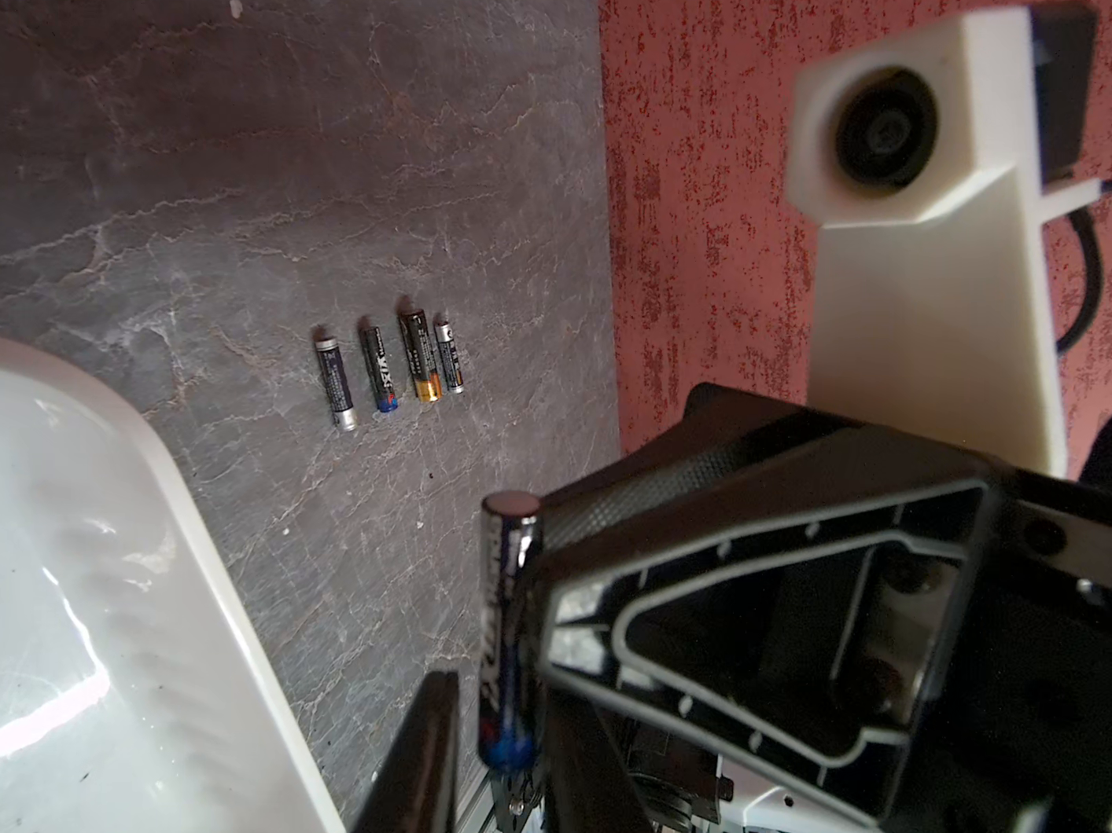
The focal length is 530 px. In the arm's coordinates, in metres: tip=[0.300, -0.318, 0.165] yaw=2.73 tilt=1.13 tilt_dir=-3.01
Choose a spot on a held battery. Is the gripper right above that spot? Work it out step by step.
Held battery: pixel (505, 638)
Where the gripper would land: (205, 603)
Offset right in the picture ≈ -0.010 m (as if seen from straight overhead; perspective puts the point's pixel right of the landing spot)
Offset up in the picture ≈ 0.014 m (as if seen from straight overhead; perspective puts the point's pixel below the landing spot)
Picture right, in the arm's axes = (cos(yaw), sin(yaw)) = (cos(2.73), sin(2.73)) = (-0.916, 0.400)
Picture up, in the arm's axes = (-sin(yaw), cos(yaw)) = (-0.400, -0.916)
Move = offset right × picture right + offset up × picture up = -0.010 × (-0.916, 0.400) + 0.014 × (-0.400, -0.916) = (0.004, -0.017) m
Target = tip + move = (0.300, -0.318) + (0.004, -0.017) = (0.304, -0.335) m
Length of the move = √(0.004² + (-0.017)²) = 0.017 m
Lined up (within 0.02 m)? 0.017 < 0.02, so yes
